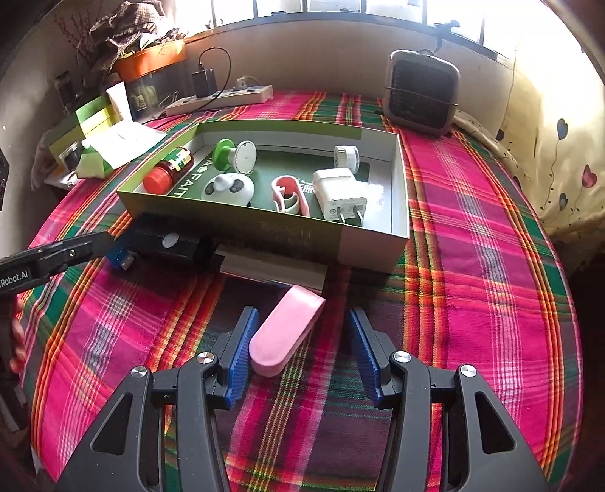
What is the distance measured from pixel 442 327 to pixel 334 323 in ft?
0.226

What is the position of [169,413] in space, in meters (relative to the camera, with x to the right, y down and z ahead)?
(-0.072, 0.088, 0.090)

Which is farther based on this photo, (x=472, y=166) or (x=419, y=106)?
(x=419, y=106)

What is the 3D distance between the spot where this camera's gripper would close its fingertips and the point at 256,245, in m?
0.056

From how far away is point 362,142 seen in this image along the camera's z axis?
21.7 centimetres

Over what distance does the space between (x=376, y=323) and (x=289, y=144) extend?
208mm

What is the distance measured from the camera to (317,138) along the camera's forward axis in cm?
22.8

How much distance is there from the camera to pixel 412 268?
145 mm

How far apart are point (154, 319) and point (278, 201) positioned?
120 millimetres

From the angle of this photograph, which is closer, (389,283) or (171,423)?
(171,423)

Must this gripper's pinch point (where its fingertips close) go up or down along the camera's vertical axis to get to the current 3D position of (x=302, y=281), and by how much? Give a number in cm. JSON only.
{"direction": "up", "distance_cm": 2.1}

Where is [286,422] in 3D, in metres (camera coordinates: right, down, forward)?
(-0.007, 0.082, 0.092)

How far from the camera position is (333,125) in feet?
0.696

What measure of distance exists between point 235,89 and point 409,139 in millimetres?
379

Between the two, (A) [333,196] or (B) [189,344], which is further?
(A) [333,196]

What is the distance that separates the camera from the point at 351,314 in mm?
113

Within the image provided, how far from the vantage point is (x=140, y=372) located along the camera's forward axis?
0.062m

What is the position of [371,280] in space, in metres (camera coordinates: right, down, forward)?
(0.045, 0.017, 0.141)

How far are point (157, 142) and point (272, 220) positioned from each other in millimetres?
332

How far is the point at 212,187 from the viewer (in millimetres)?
173

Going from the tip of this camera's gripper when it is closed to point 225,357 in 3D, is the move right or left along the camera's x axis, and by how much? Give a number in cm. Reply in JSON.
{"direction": "left", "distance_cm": 2.9}

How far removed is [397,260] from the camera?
5.16 inches

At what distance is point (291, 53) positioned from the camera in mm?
417

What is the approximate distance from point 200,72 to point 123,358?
0.537 meters

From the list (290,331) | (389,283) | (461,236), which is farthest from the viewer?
(461,236)

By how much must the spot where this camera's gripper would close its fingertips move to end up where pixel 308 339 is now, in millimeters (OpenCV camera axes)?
(3, 10, -9)

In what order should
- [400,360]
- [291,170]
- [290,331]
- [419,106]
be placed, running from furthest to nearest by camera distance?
1. [419,106]
2. [291,170]
3. [290,331]
4. [400,360]
